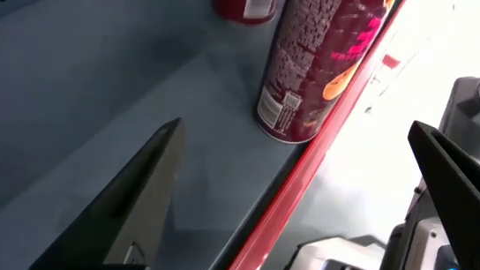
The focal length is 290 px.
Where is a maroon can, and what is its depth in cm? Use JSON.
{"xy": [335, 10], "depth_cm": 15.6}
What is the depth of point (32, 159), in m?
0.202
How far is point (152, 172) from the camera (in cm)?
9.0
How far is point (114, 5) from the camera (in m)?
0.290
